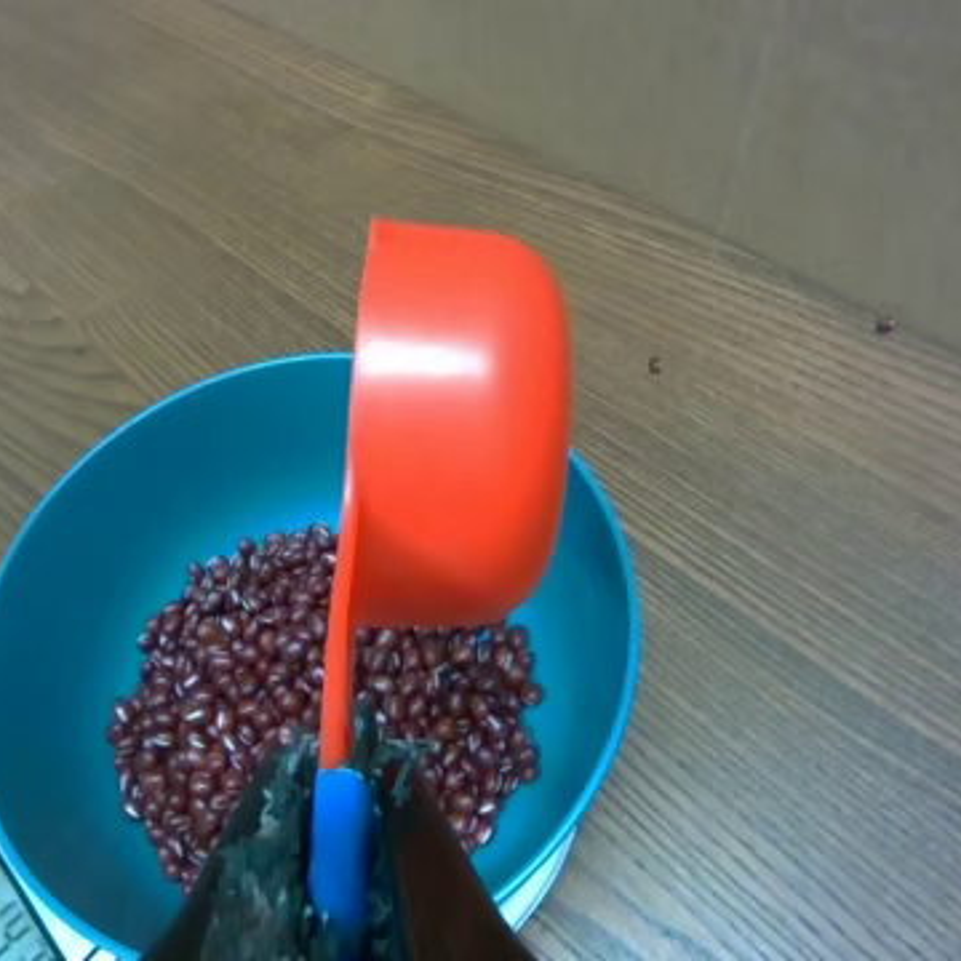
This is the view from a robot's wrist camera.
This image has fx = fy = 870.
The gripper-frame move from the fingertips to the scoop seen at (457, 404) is 0.4 inches right, 1.4 inches up and 1.0 inches forward.
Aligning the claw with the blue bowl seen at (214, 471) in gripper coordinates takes 1.9 inches left and 1.7 inches down.
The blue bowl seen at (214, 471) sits 7.6 inches from the gripper's fingertips.
